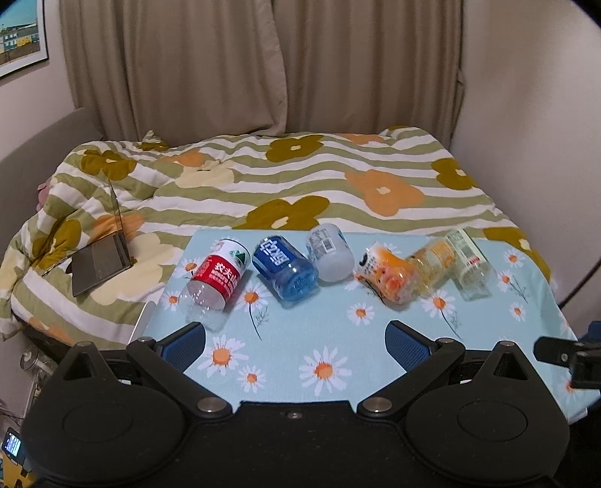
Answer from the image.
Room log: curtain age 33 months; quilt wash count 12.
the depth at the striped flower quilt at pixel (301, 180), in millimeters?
962 mm.
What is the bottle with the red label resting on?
It is resting on the light-blue daisy-print table.
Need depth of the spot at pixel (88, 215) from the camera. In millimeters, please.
820 mm.
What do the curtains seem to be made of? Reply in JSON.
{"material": "fabric"}
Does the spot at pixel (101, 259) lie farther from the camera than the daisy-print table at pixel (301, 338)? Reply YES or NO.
YES.
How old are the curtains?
33 months
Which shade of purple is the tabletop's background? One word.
Blue
